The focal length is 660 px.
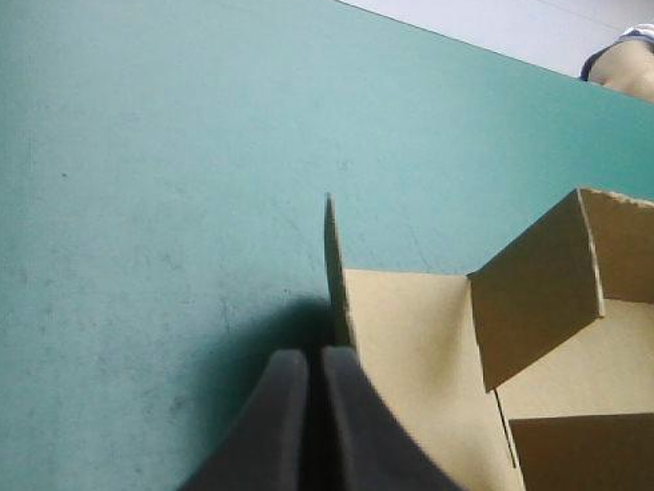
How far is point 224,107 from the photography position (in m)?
0.459

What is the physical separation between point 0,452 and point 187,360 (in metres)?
0.095

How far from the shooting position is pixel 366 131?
20.63 inches

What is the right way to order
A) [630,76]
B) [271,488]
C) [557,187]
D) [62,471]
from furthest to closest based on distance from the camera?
[630,76]
[557,187]
[62,471]
[271,488]

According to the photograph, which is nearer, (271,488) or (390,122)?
(271,488)

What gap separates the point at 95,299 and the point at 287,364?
0.254m

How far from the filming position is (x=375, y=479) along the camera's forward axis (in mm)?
77

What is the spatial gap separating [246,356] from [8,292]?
124 mm

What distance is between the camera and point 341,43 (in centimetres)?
57.2

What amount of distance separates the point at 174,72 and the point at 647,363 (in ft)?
1.297

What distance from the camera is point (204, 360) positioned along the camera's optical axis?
34.9 cm

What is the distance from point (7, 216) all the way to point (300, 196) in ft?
0.610

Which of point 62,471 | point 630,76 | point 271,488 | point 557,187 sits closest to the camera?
point 271,488

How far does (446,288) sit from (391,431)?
31.9 centimetres

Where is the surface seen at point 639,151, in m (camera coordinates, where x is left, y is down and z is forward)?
(-0.345, -0.104, 0.741)

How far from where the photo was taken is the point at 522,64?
2.361 ft

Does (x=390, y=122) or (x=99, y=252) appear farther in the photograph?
(x=390, y=122)

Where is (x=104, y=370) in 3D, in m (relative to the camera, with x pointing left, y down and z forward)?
(0.108, 0.060, 0.320)

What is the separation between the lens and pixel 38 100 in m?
0.384

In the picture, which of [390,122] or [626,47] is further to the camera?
[626,47]

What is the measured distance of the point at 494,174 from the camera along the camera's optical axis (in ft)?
1.900

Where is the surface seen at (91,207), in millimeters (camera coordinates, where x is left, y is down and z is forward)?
(131, -21, 364)

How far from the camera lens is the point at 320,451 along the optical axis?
10.8 centimetres
